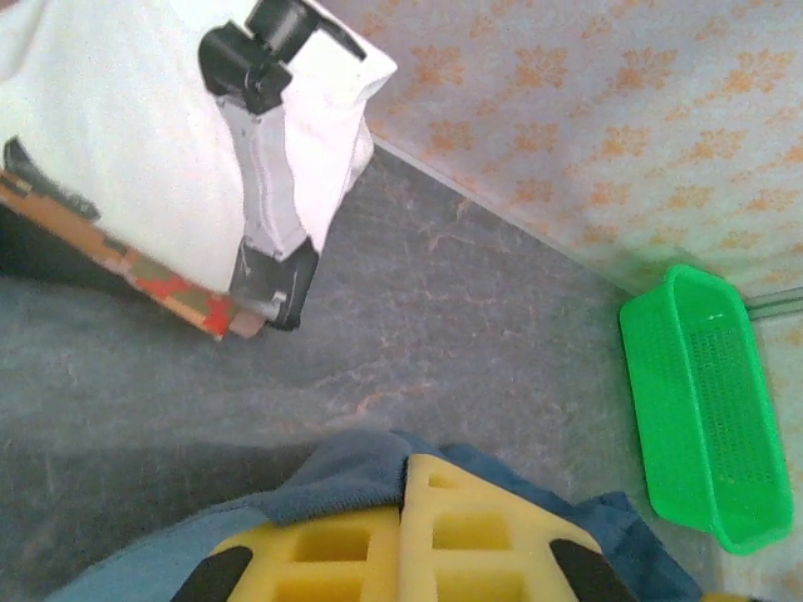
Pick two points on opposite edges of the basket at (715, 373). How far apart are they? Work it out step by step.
Real size ≈ 35.5 cm
Edges: (670, 271), (734, 554)
Size in pixels = √((734 − 670)² + (554 − 271)²) = 290 px
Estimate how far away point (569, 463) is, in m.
0.59
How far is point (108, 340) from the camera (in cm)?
33.5
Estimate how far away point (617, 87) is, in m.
0.47
